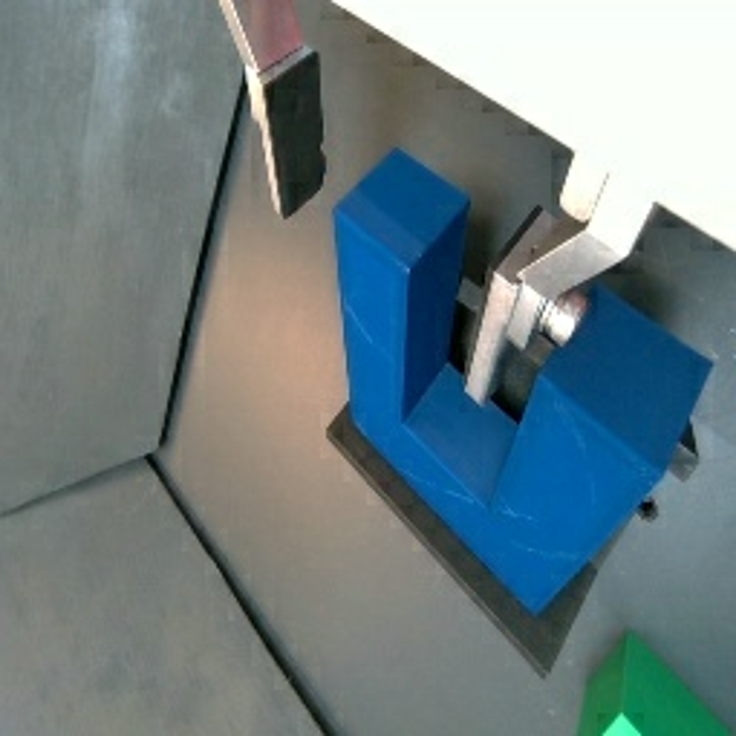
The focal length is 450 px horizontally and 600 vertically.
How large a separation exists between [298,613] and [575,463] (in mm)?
228

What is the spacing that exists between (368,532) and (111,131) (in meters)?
0.239

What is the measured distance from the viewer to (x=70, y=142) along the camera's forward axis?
27.0 cm

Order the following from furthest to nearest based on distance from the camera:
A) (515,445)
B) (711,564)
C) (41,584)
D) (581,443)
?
(41,584)
(711,564)
(515,445)
(581,443)

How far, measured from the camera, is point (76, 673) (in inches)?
11.96

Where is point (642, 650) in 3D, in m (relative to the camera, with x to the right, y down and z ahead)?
(0.110, 0.085, 0.182)

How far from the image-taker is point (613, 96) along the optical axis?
56 mm

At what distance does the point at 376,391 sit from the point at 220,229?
0.178m

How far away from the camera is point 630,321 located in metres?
0.115

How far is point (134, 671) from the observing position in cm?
30.2

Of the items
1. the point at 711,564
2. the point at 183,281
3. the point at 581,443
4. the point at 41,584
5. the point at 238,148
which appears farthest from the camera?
the point at 41,584

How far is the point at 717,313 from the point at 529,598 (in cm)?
10.4

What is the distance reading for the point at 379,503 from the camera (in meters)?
0.251

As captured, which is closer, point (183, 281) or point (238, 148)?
point (238, 148)

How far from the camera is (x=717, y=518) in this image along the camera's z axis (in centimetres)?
16.9

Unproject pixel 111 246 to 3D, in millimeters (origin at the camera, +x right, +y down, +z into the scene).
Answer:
(-171, -60, 293)

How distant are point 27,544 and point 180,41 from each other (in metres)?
0.306

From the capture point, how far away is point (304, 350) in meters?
0.271

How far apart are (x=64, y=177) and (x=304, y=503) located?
21.5 cm

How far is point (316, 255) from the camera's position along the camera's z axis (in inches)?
10.23

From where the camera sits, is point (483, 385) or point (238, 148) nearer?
point (483, 385)

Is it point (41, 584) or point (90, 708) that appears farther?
point (41, 584)

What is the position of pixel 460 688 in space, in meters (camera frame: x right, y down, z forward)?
(0.048, 0.125, 0.233)
